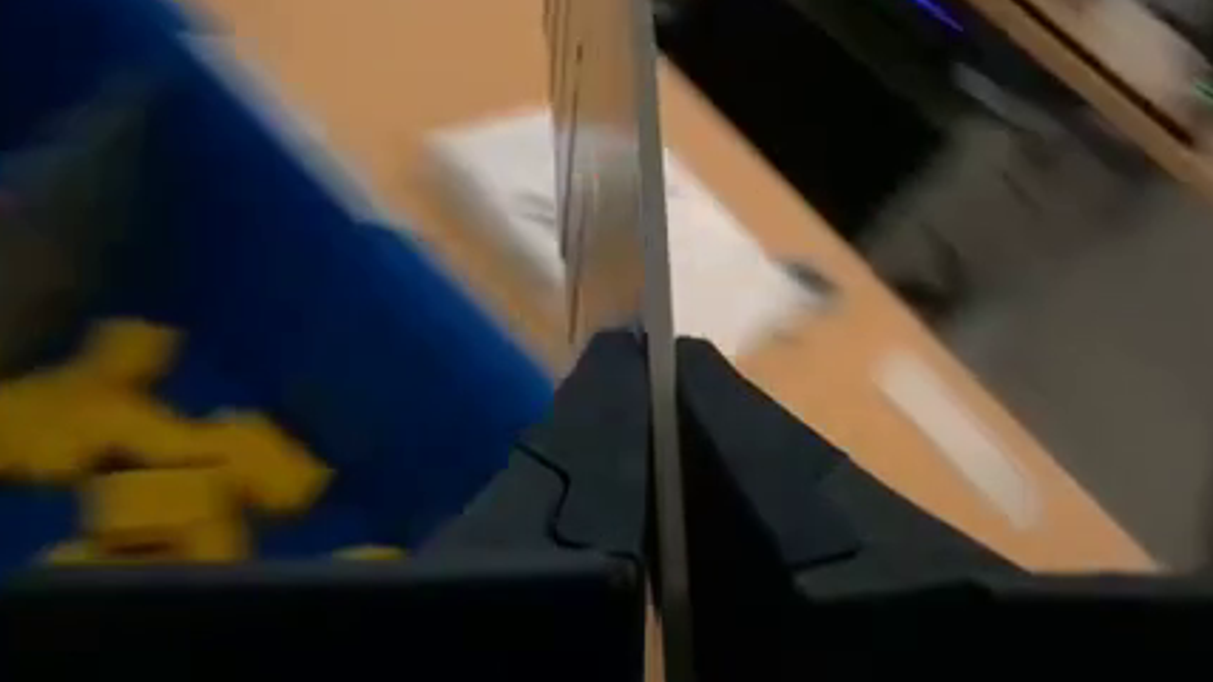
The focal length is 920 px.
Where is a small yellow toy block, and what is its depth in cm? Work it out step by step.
Pixel: (279, 478)
Opposite edges: (215, 421), (309, 504)
Span in the image = sqrt((309 - 215)^2 + (504 - 421)^2) = 125 px
Physical span ≈ 6.8 cm
Distance from the camera = focal length * physical span / span in the image = 920 * 6.8 / 125 = 50.0 cm
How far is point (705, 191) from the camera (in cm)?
95.3
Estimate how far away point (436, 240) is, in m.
0.742
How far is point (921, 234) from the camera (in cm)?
241.1
